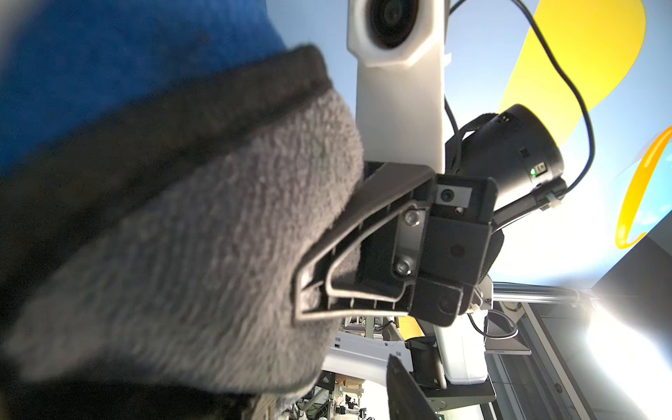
The range from the camera to the surface at [464, 159] is 6.8 inches.
Seen from the camera, the surface at [381, 37] lies at a depth of 3.6 inches.
Looking through the camera, the surface at [427, 68] is about 3.7 inches away.
The scene depth at the surface at [393, 52] is 3.6 inches.
